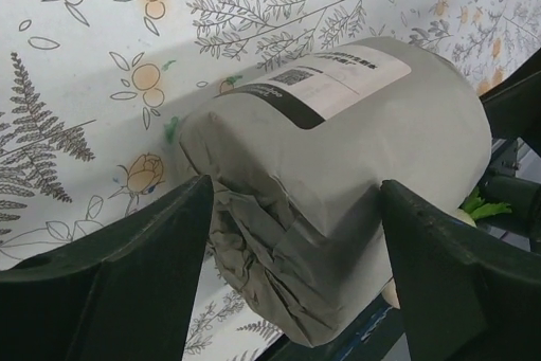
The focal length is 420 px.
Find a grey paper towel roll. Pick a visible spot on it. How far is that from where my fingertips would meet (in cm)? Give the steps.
Where the fingertips would meet: at (294, 187), depth ≈ 14.9 cm
Grey paper towel roll: at (299, 146), depth ≈ 13.9 cm
Ahead = object depth − fingertip depth = 13.9 − 14.9 = -1.0 cm
Right of the fingertips ≈ 0.1 cm
Down from the fingertips ≈ -1.5 cm
Total distance = √(ahead² + right² + down²) = √((-1.0)² + 0.1² + (-1.5)²) = 1.8 cm
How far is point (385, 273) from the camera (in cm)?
15.5
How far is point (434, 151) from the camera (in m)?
0.164
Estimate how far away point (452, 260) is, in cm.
8.1
